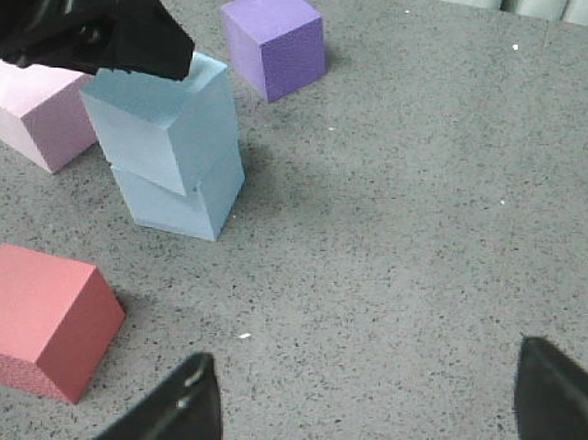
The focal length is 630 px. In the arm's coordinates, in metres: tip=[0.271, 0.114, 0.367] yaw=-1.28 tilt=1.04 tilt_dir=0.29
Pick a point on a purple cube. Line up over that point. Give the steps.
Purple cube: at (273, 28)
Spot straight below the gripper: below the image
Offset right in the image ≈ -0.073 m
Offset up in the image ≈ 0.375 m
Image right, in the arm's axes = (cos(yaw), sin(yaw)) = (cos(-1.28), sin(-1.28)) = (0.287, -0.958)
Image up, in the arm's axes = (-sin(yaw), cos(yaw)) = (0.958, 0.287)
Move = offset right × image right + offset up × image up = -0.073 × (0.287, -0.958) + 0.375 × (0.958, 0.287) = (0.338, 0.178) m
Goal = tip + move = (0.271, 0.114) + (0.338, 0.178) = (0.609, 0.292) m
Length of the move = √(0.338² + 0.178²) = 0.382 m
Lined up already (within 0.02 m)? 0.382 ≥ 0.02, so no
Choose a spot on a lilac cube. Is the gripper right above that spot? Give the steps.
Lilac cube: at (32, 107)
Spot straight below the gripper: below the image
Offset right in the image ≈ -0.228 m
Offset up in the image ≈ 0.282 m
Image right, in the arm's axes = (cos(yaw), sin(yaw)) = (cos(-1.28), sin(-1.28)) = (0.287, -0.958)
Image up, in the arm's axes = (-sin(yaw), cos(yaw)) = (0.958, 0.287)
Move = offset right × image right + offset up × image up = -0.228 × (0.287, -0.958) + 0.282 × (0.958, 0.287) = (0.205, 0.299) m
Goal = tip + move = (0.271, 0.114) + (0.205, 0.299) = (0.476, 0.413) m
Length of the move = √(0.205² + 0.299²) = 0.363 m
Lined up (within 0.02 m)? 0.363 ≥ 0.02, so no
